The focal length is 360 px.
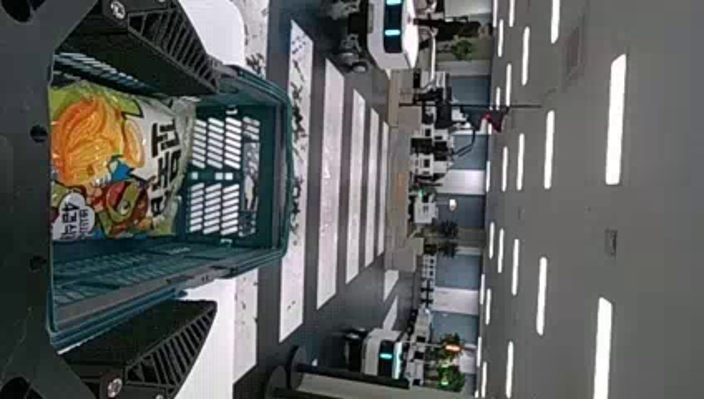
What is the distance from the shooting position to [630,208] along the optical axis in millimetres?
3201

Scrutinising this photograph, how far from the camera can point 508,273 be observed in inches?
341.35

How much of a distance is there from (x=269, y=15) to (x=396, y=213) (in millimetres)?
5130

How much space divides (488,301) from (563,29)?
8500 millimetres

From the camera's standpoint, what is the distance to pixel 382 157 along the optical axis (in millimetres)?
5953

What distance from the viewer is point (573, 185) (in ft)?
15.201

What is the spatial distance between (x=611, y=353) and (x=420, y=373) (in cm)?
609.9

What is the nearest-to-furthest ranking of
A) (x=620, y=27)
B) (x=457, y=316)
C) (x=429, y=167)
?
(x=620, y=27) < (x=429, y=167) < (x=457, y=316)

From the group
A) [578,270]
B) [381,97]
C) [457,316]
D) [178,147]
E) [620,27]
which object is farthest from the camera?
[457,316]

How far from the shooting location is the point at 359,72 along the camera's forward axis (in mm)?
3974

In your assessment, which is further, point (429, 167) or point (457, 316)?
point (457, 316)

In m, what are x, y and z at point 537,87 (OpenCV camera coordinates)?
(3.452, -2.065, 6.683)

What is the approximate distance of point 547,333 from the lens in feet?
17.775

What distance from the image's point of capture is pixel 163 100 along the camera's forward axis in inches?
16.87

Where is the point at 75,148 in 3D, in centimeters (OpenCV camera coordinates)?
(-22.3, -4.0, 28.8)

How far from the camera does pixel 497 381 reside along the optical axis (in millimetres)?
8981

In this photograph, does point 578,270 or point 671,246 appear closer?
point 671,246

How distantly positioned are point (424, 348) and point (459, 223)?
5.365 m

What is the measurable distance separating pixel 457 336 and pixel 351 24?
9120mm

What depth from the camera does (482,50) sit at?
12702 mm

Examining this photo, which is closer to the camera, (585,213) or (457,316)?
(585,213)

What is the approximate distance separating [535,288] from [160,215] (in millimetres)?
6963

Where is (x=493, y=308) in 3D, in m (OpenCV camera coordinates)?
(4.137, 3.231, 10.474)
